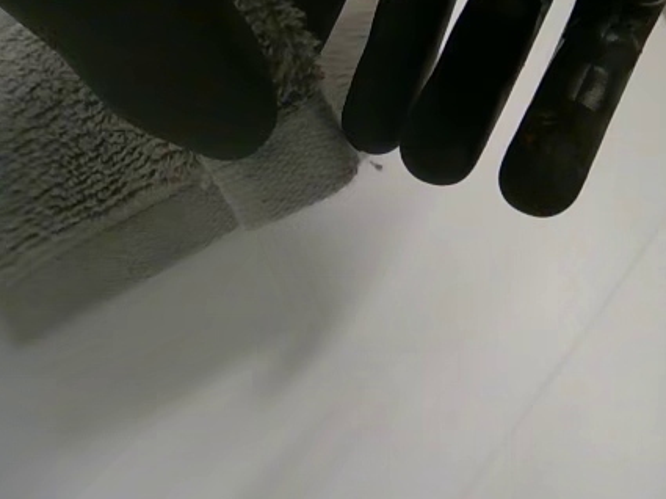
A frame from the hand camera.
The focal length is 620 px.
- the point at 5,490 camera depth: 17.6cm
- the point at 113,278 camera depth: 20.4cm
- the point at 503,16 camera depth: 11.8cm
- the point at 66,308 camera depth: 19.4cm
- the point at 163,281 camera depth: 21.4cm
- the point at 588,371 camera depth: 33.9cm
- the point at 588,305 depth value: 35.6cm
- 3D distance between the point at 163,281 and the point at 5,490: 7.4cm
